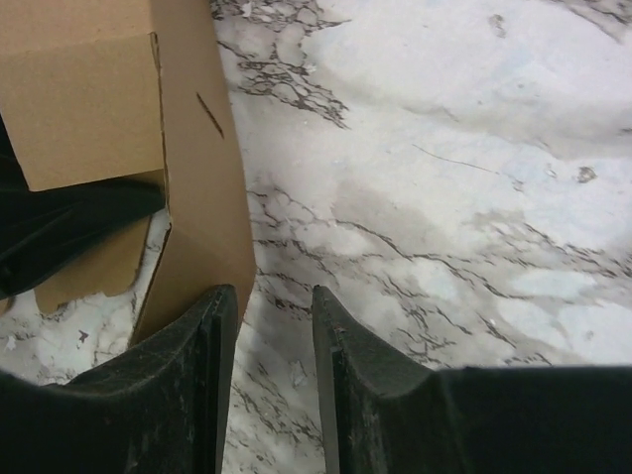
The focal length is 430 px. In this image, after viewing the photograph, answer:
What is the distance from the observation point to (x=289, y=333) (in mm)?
192

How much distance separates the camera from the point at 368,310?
18.7 cm

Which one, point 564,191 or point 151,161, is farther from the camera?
point 564,191

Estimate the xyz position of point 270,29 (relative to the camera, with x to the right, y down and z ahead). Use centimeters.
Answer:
(-2.4, -11.0, 22.7)

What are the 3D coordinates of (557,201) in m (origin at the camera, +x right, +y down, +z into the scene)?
(0.098, -0.014, 0.181)

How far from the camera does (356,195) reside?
199 mm

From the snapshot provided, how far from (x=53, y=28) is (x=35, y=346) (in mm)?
171

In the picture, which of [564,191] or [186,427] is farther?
[564,191]

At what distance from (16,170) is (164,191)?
6.1cm

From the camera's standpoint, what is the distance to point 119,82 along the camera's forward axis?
0.12 meters

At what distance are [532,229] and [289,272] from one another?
0.10 m

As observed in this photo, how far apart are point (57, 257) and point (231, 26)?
0.494 ft

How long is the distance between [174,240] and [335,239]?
0.09m

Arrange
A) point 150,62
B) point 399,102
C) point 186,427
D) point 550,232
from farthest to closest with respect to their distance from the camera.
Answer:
point 399,102, point 550,232, point 150,62, point 186,427

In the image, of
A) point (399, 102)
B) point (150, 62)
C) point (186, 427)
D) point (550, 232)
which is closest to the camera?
point (186, 427)

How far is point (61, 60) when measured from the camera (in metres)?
0.12

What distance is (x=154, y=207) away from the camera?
200mm

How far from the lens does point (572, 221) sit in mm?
179

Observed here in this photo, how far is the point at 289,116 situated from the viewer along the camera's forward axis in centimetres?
21.4

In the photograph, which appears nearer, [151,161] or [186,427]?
[186,427]

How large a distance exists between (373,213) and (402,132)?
4.0 centimetres

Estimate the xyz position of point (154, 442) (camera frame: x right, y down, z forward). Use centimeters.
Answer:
(-2.3, 3.0, 6.0)

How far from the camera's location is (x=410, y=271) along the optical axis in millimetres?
187
